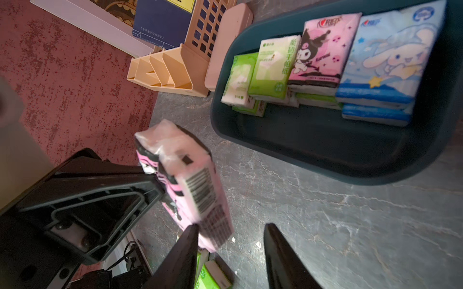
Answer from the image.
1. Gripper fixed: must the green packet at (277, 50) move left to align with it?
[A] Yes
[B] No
[A] Yes
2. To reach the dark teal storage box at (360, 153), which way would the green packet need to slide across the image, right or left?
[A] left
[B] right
[B] right
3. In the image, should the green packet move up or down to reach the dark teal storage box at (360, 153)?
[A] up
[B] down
[B] down
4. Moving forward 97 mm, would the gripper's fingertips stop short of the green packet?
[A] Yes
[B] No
[A] Yes
